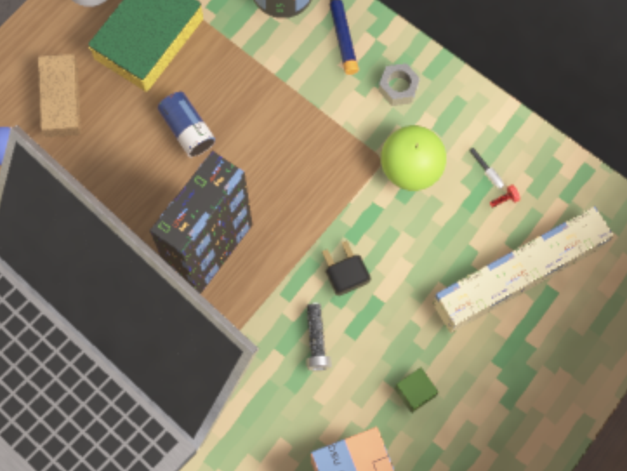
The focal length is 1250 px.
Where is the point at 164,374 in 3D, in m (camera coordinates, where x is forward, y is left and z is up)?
(1.204, 0.140, -0.132)

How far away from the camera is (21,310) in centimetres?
127.5

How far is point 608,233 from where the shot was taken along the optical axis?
1.267 metres

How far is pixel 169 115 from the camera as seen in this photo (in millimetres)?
1317

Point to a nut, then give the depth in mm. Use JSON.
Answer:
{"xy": [398, 73], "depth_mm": 1351}

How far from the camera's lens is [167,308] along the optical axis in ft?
3.760

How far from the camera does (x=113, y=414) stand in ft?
4.086

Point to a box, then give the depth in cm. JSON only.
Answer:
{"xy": [521, 270], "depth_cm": 125.6}

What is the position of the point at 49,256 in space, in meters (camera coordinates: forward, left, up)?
(1.225, 0.250, -0.020)

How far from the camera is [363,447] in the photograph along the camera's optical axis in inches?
46.10

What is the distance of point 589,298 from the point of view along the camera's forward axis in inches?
50.88

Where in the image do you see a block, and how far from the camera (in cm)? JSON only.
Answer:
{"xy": [415, 390], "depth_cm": 123.4}

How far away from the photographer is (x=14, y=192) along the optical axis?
1.206 m
